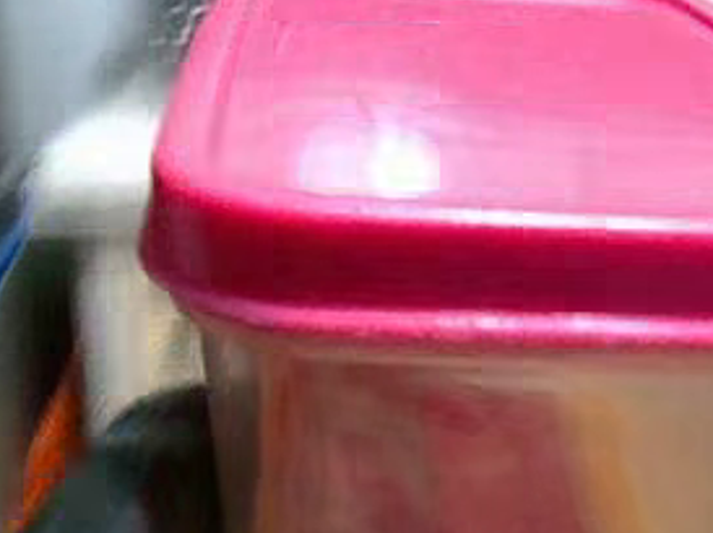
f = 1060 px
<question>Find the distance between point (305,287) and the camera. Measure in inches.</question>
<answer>2.5 in from the camera.</answer>
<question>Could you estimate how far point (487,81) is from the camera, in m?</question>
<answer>I'd say 0.100 m.</answer>
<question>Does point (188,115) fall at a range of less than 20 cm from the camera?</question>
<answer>yes</answer>
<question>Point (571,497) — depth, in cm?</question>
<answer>Point (571,497) sits about 7.7 cm away.</answer>
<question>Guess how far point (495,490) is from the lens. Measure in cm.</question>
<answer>7.6 cm or so.</answer>
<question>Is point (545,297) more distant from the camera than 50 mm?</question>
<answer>yes</answer>
